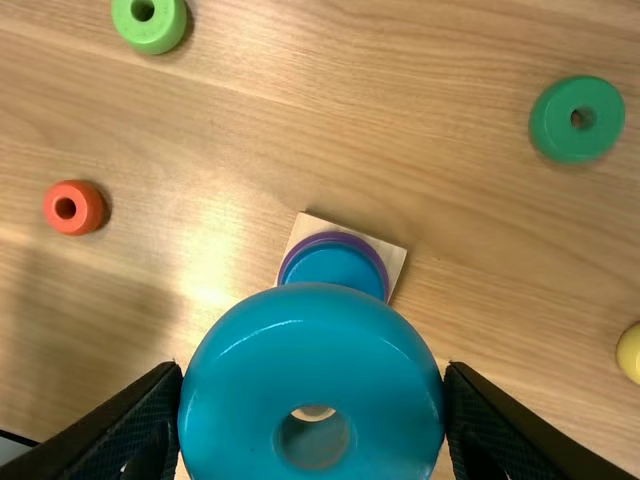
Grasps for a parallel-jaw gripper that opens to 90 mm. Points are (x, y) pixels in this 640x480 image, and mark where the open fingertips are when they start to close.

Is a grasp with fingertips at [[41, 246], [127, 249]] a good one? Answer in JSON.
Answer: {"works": false, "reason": "misses"}

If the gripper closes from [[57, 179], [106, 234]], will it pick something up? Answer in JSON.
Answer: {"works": true}

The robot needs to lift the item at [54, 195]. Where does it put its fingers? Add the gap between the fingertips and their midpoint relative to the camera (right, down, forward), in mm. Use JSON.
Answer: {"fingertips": [[76, 166], [86, 247]], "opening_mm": 65, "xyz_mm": [-187, -27, 309]}

